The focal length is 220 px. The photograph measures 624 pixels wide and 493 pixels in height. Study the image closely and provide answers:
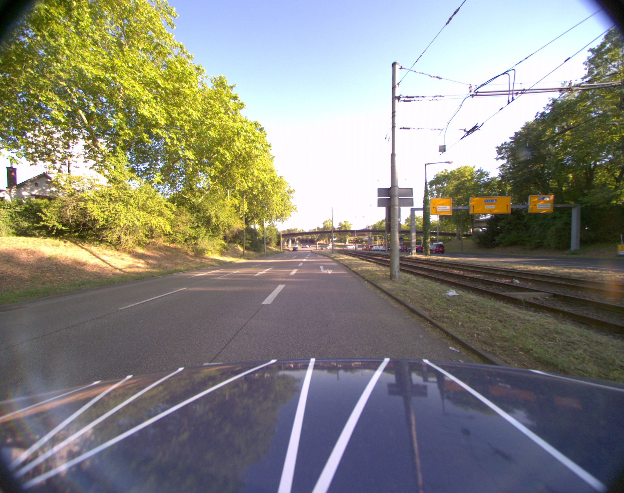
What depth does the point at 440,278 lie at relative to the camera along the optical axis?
1065 centimetres

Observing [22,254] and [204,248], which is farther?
[204,248]

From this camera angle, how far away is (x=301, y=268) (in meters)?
16.4

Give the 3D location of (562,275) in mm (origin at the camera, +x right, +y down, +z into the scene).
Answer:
(11145, 1187, 9784)

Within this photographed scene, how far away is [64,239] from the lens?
1467 cm

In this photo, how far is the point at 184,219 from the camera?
23.4 m

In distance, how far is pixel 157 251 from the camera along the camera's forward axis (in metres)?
19.5

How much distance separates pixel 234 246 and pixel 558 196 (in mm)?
47831

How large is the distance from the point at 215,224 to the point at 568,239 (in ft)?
146

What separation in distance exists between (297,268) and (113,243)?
1332 cm

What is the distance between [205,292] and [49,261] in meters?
9.72

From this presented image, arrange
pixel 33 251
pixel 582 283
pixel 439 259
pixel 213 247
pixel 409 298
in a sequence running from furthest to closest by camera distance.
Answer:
pixel 213 247
pixel 439 259
pixel 33 251
pixel 582 283
pixel 409 298

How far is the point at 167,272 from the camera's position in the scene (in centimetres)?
1450

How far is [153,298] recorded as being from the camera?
772cm

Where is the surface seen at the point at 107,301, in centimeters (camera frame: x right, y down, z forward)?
(-705, 179, 753)

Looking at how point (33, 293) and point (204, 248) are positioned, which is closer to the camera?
point (33, 293)

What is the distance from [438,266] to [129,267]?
20525 mm

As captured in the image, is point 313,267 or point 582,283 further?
point 313,267

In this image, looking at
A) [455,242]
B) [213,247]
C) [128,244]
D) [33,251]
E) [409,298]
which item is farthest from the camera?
[455,242]

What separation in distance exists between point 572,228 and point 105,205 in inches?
1757

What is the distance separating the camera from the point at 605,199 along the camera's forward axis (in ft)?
74.4

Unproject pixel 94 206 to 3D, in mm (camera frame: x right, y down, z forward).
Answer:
(-13099, -2517, 13128)

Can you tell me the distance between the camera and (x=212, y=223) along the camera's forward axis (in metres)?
25.8
